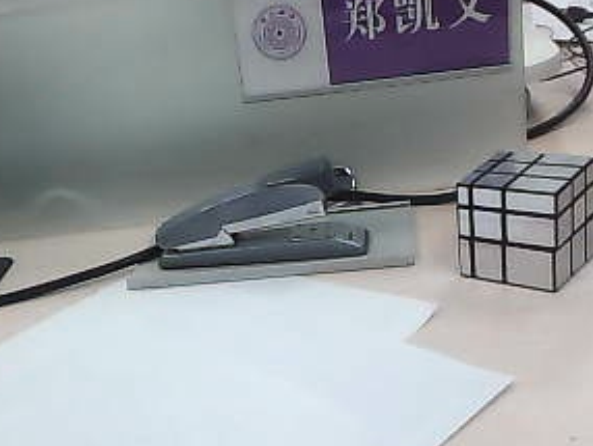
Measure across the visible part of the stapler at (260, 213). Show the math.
Actual size ≈ 5.1 cm
Endpoints: (258, 181), (263, 262)
Size in the image = √((263 − 258)² + (262 − 181)²) = 81 px
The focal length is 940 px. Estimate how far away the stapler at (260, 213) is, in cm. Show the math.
Distance from the camera = focal length × actual size ÷ size in the image = 940 × 5.1 ÷ 81 = 59.2 cm
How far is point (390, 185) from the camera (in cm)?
68.1
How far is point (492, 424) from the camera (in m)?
0.41
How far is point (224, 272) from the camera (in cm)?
60.0
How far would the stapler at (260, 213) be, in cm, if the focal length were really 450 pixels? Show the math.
Distance from the camera = focal length × actual size ÷ size in the image = 450 × 5.1 ÷ 81 = 28.3 cm
